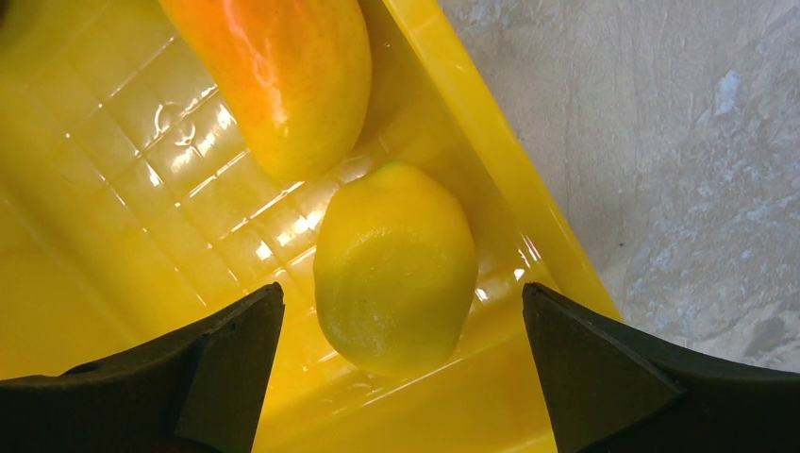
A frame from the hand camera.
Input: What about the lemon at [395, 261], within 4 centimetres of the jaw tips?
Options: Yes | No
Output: Yes
